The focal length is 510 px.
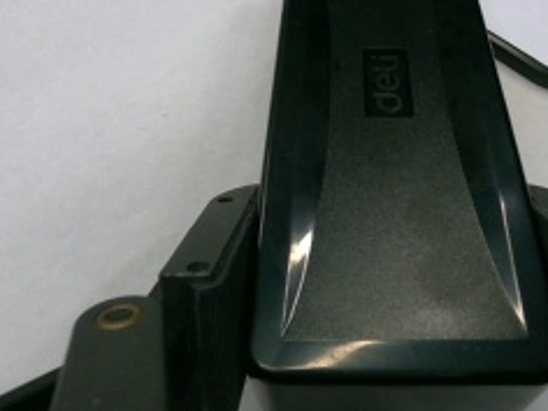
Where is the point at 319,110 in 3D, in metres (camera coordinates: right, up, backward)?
(0.009, 0.018, -0.094)

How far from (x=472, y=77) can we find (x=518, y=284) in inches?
1.71

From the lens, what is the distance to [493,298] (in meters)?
0.074

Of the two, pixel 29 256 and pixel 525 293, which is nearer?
pixel 525 293

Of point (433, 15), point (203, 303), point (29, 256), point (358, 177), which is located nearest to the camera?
point (203, 303)

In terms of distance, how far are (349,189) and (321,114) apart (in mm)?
17

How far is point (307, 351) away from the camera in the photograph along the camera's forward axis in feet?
0.241

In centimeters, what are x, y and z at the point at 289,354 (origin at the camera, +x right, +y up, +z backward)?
(0.2, -2.1, -7.3)

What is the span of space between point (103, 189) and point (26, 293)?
0.102ft

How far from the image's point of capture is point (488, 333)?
0.071 m

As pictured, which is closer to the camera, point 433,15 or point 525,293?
point 525,293

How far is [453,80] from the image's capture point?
0.095 meters

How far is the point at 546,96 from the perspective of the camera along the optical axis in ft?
0.469

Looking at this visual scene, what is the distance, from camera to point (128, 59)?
0.533 feet

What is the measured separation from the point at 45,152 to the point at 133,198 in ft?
0.099

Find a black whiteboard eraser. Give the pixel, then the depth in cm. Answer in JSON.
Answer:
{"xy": [400, 175], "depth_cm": 8.5}

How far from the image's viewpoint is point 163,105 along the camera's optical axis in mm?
153

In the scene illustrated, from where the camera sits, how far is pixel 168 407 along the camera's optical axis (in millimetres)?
53
